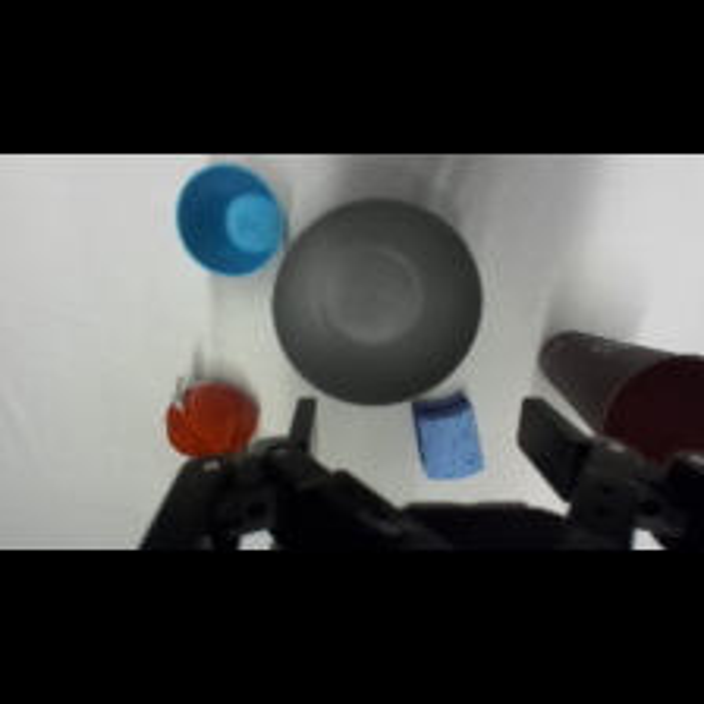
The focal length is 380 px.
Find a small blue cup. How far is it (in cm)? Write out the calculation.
Pixel: (231, 221)
Endpoints: (194, 256), (265, 185)
Size in the image = sqrt((265 - 194)^2 + (256 - 185)^2) = 100 px
Real size ≈ 9.0 cm
Distance = focal length * real size / size in the image = 380 * 9.0 / 100 = 34.2 cm
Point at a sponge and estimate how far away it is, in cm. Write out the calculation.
Pixel: (447, 435)
Endpoints: (440, 401), (455, 478)
Size in the image = sqrt((455 - 440)^2 + (478 - 401)^2) = 78 px
Real size ≈ 8.0 cm
Distance = focal length * real size / size in the image = 380 * 8.0 / 78 = 39.0 cm
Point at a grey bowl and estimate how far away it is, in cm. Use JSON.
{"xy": [378, 300], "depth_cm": 37.9}
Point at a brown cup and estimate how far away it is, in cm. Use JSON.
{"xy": [630, 394], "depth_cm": 33.6}
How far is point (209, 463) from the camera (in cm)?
10.3
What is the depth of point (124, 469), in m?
0.450
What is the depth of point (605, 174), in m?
0.346
